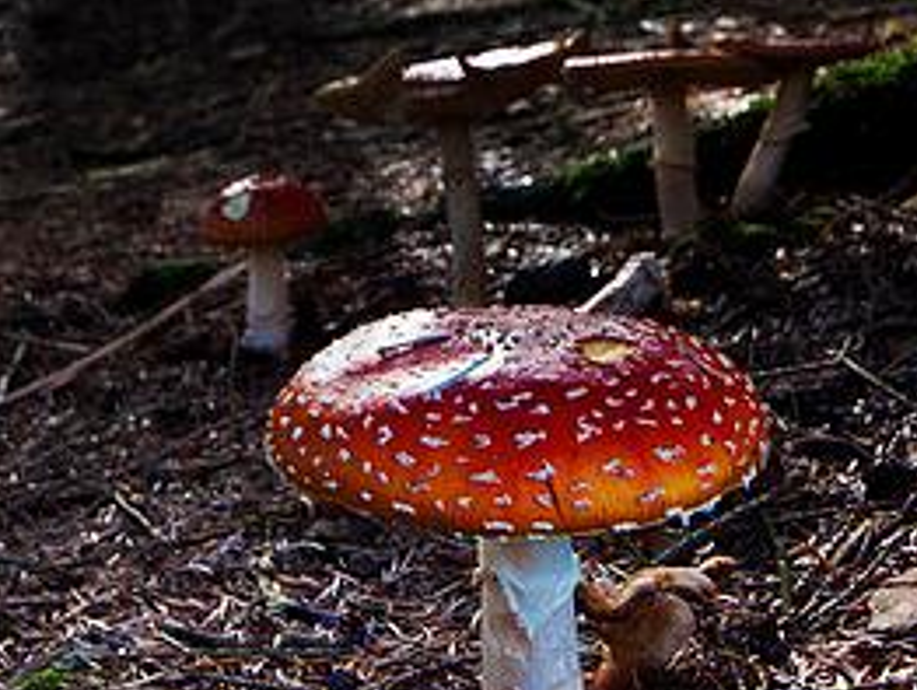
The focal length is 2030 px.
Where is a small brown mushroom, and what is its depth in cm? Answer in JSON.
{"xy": [712, 71], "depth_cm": 89.9}
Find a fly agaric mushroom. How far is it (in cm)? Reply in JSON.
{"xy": [519, 474], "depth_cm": 54.5}
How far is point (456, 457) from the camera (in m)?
0.549
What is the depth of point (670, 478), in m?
0.554
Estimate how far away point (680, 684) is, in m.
0.617
